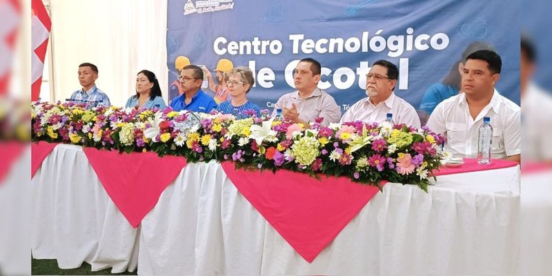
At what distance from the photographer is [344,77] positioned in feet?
13.7

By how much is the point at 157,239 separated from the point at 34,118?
1270 millimetres

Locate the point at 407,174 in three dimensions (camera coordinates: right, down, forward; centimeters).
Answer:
(51, 14, 181)

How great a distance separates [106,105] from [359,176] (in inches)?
131

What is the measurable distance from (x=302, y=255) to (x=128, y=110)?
4.89 feet

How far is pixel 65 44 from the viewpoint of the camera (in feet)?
20.4

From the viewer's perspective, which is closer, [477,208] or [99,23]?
[477,208]

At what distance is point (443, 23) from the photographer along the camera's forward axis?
12.0 feet

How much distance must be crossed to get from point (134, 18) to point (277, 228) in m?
4.33

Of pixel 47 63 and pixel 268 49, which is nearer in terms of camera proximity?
pixel 268 49

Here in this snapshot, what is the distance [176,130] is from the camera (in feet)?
7.89

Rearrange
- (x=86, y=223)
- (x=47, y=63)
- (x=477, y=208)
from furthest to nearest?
(x=47, y=63) > (x=86, y=223) > (x=477, y=208)

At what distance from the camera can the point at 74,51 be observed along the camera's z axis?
615cm

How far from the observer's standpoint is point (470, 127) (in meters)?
3.06

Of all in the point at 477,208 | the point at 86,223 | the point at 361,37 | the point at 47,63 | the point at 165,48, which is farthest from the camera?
the point at 47,63

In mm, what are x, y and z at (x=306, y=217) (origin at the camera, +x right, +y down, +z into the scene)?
(130, 345, 2014)

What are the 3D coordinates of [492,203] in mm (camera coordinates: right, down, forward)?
(770, 234, 1657)

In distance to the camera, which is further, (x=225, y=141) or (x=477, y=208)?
(x=225, y=141)

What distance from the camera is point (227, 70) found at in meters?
4.88

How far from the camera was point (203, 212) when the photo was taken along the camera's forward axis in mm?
2289

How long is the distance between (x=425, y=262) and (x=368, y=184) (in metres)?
0.36

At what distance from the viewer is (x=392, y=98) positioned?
142 inches

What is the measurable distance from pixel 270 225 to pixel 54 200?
1.48 metres
